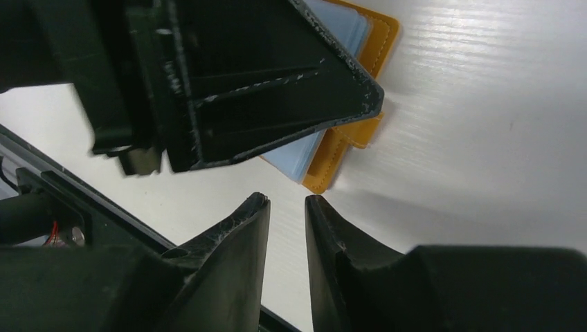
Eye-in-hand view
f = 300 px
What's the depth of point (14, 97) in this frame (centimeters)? 42.6
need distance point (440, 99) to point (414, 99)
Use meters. 0.012
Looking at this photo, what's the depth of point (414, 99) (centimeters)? 15.2
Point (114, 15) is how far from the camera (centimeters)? 7.2
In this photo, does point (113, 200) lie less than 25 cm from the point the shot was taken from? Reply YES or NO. NO
